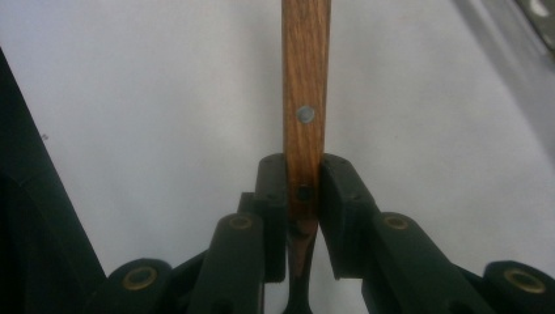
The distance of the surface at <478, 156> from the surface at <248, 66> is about 12cm.
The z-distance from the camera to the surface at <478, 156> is 13cm.
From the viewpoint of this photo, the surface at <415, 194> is 13cm away.
